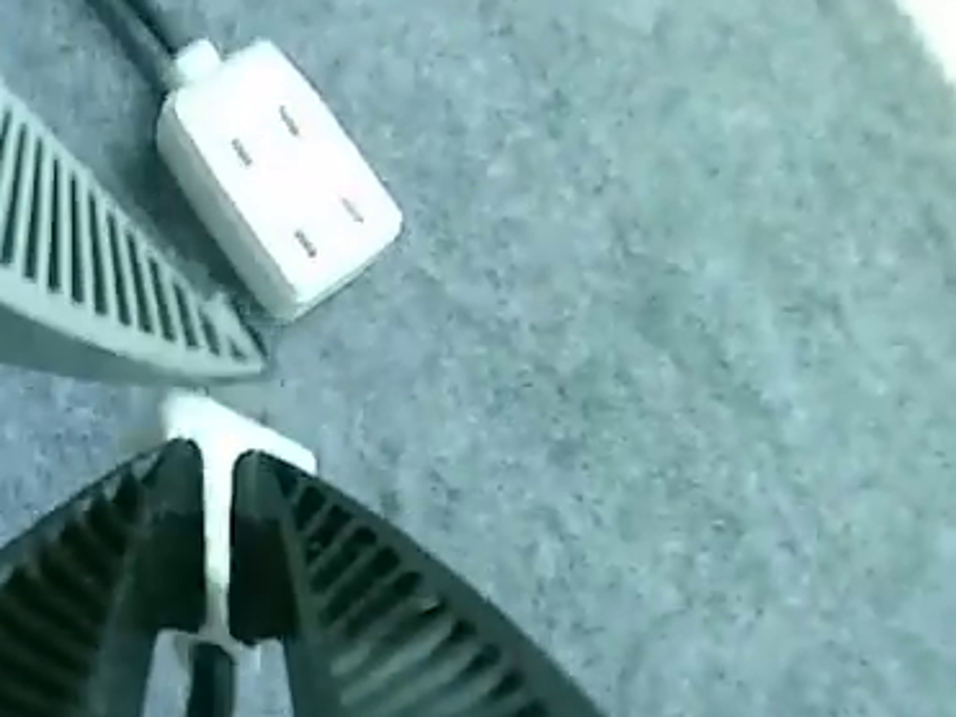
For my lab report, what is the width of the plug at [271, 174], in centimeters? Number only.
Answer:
3.3
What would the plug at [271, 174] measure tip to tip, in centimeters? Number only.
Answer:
5.9
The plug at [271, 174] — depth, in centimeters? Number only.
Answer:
22.8
